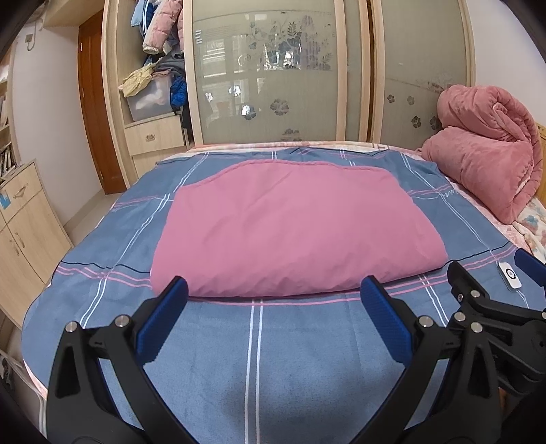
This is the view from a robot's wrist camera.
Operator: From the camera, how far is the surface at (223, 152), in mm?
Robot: 907mm
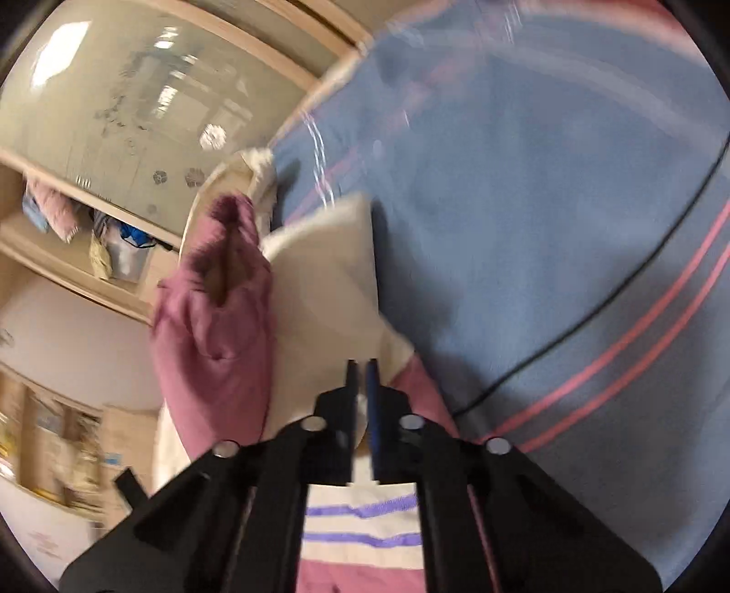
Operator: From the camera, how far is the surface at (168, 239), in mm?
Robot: 907mm
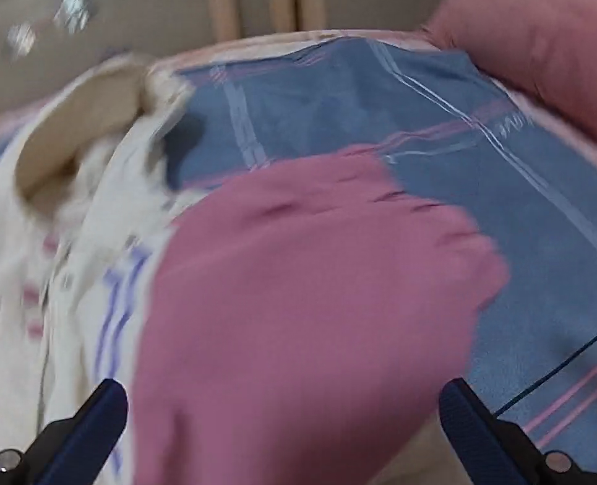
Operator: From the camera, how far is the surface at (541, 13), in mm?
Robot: 459mm
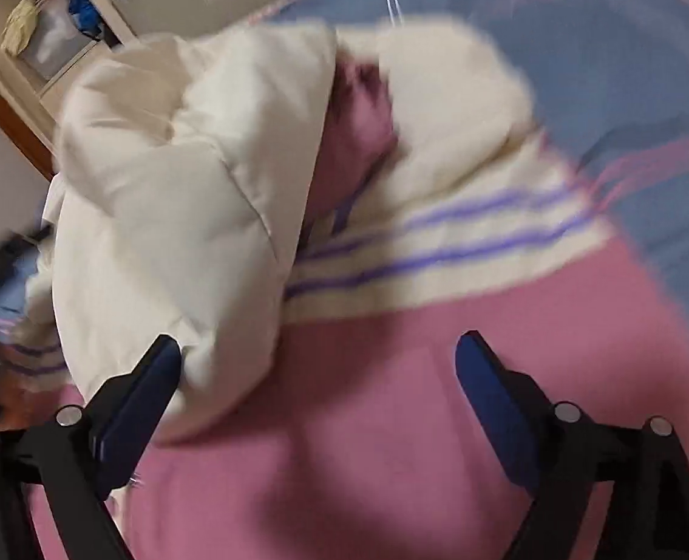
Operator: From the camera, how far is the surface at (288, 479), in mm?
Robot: 149mm
